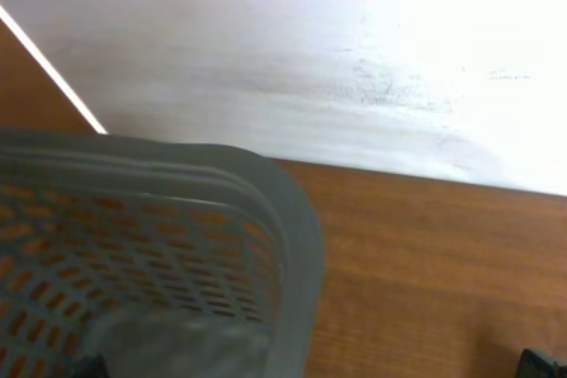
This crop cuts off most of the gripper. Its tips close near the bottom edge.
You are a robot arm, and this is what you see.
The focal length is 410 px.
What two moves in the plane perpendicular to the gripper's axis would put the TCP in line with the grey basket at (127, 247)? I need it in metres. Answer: 0.149 m left, then 0.084 m down.
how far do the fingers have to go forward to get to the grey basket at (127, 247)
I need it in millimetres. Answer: 215 mm.
